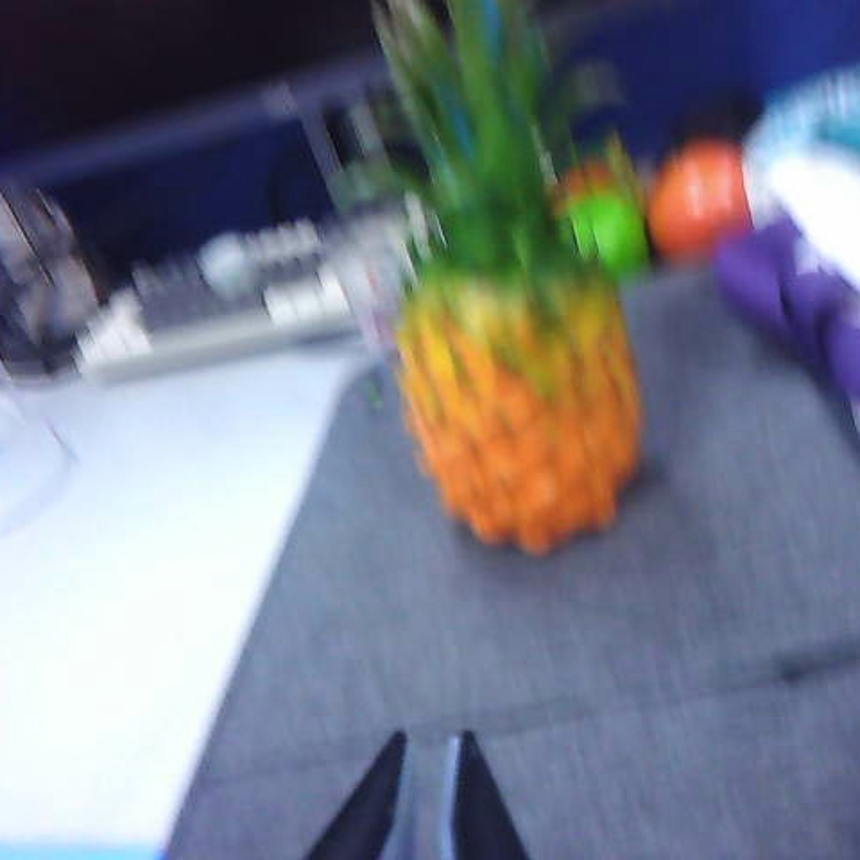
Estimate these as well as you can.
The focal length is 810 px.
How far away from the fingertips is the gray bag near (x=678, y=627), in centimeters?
21.7
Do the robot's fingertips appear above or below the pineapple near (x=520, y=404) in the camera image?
Below.
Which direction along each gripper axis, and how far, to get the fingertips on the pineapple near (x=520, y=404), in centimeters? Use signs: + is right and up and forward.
0.9, -7.1, 20.4
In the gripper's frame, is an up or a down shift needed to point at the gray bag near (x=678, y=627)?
down
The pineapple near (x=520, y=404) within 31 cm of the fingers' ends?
Yes.
